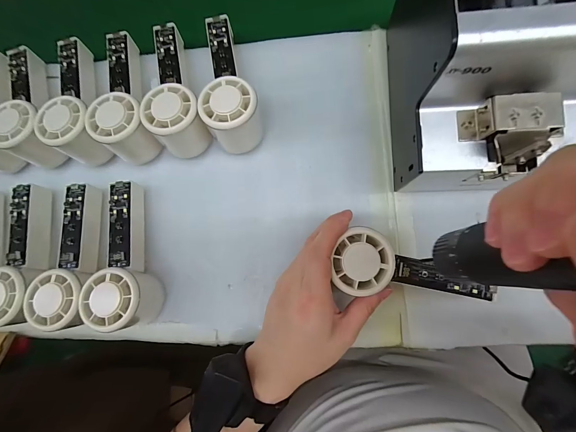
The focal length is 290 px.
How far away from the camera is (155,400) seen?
0.469 metres

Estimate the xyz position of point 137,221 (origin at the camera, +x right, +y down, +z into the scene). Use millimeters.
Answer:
(-162, 6, 306)

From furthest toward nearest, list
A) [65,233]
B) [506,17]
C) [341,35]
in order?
[341,35] → [65,233] → [506,17]

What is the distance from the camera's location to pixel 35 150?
32.1cm

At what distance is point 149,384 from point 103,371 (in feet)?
0.342

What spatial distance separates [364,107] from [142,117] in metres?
0.230

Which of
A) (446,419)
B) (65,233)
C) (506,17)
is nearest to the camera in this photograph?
(506,17)

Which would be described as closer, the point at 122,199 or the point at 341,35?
the point at 122,199

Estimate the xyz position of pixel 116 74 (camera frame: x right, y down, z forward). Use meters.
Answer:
(-0.192, -0.159, 0.319)

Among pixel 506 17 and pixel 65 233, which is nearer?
pixel 506 17

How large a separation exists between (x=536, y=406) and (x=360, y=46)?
1.125ft

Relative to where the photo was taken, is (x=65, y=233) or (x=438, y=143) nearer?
(x=438, y=143)

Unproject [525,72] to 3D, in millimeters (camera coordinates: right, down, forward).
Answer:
(175, -106, 214)

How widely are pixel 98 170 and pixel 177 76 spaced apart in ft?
0.518

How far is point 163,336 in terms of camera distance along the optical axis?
0.308 metres

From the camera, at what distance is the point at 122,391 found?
41.6 centimetres

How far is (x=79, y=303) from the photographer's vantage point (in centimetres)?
25.9

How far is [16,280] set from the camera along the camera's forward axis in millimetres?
273

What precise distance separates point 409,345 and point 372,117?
0.238 m

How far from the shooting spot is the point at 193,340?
0.307m

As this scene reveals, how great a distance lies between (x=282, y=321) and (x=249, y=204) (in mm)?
131

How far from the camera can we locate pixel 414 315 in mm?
282

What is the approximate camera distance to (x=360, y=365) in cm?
38.3
